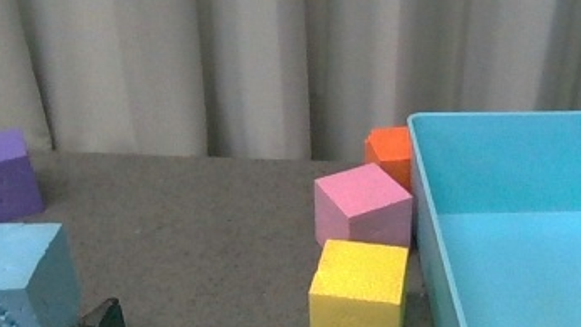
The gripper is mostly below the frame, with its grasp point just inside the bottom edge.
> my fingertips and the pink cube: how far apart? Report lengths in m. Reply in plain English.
The pink cube is located 0.414 m from the end effector's fingertips.
